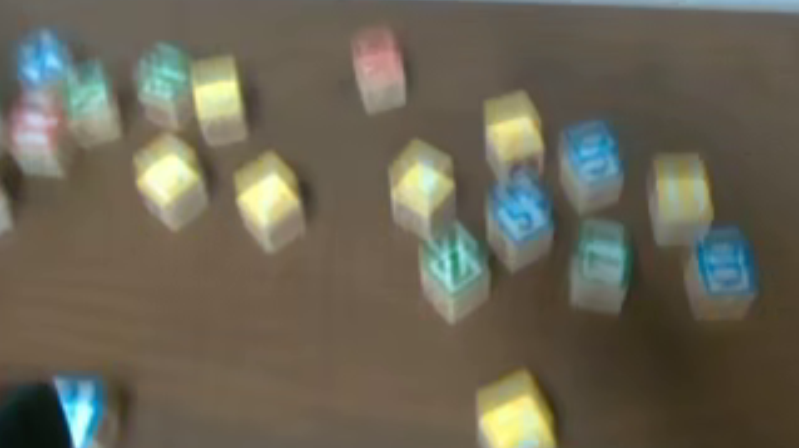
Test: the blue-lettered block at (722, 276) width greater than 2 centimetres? Yes.
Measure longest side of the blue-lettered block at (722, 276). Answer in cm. About 5.5 centimetres.
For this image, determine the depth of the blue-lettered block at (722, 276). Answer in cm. About 46.5 centimetres.
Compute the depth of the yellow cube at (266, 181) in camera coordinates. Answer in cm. About 50.6 centimetres.
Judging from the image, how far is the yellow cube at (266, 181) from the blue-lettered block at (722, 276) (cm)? About 27.8 centimetres.
